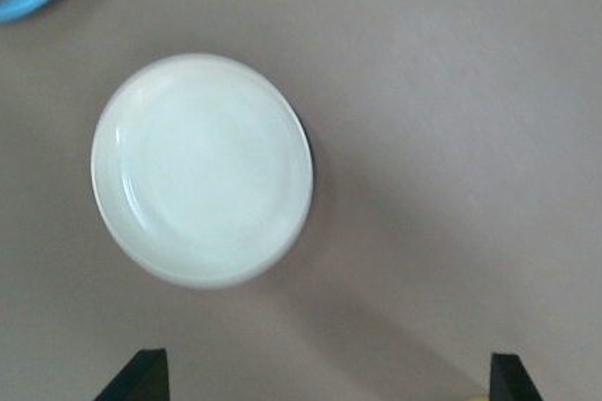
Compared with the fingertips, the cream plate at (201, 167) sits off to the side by 0.139m to the left.
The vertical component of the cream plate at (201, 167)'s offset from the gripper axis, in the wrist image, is 0.020m up.
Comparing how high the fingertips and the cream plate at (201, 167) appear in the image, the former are lower.
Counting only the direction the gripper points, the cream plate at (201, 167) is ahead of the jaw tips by 0.338m.
